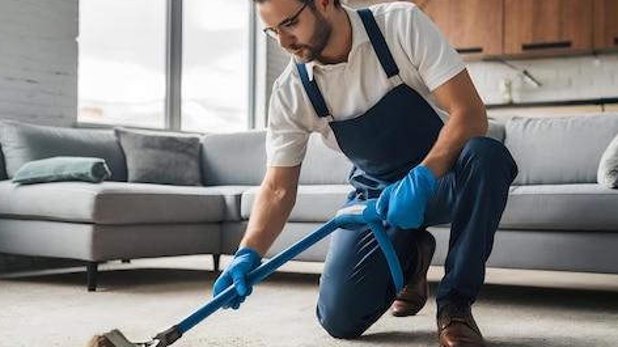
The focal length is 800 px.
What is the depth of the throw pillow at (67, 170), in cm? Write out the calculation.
Endpoints: (14, 174), (111, 172)
Physical size ~ 39.0 cm
Size in pixels = sqrt((111 - 14)**2 + (174 - 172)**2) = 97 px
Distance from the camera = focal length * physical size / size in pixels = 800 * 39.0 / 97 = 321.6 cm
